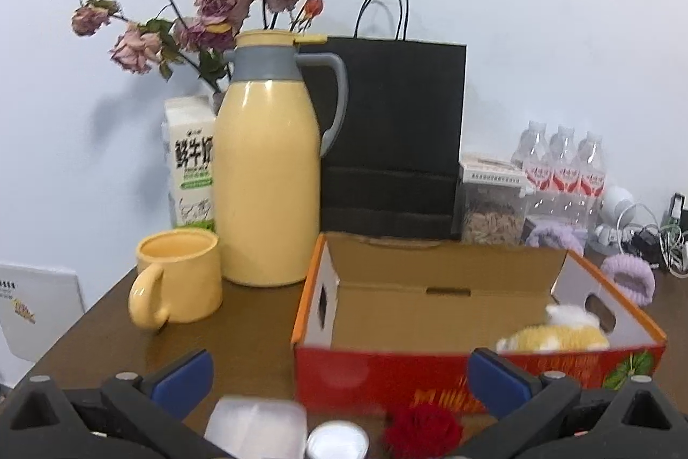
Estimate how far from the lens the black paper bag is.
I'd say 0.589 m.
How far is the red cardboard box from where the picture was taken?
0.443 m.
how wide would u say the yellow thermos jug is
Maybe 0.131 m.
